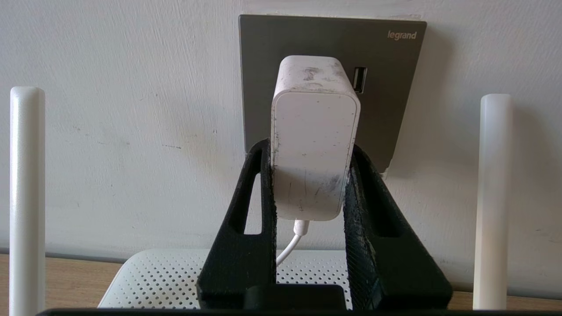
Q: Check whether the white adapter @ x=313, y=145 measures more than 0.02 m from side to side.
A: Yes.
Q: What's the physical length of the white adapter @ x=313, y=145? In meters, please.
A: About 0.074 m.
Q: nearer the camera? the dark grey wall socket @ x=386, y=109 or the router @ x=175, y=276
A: The dark grey wall socket is closest.
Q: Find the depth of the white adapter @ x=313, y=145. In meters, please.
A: About 0.109 m from the camera.
